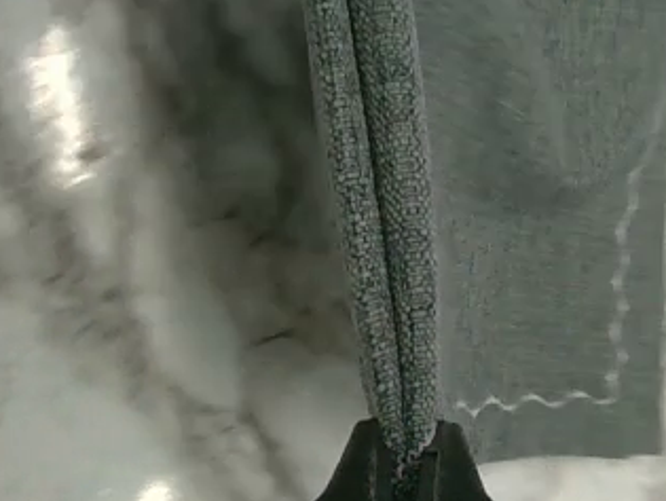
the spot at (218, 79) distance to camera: 27 centimeters
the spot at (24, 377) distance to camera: 25 centimeters
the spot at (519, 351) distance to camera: 29 centimeters
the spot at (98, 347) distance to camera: 25 centimeters
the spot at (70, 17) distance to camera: 26 centimeters
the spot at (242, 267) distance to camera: 27 centimeters
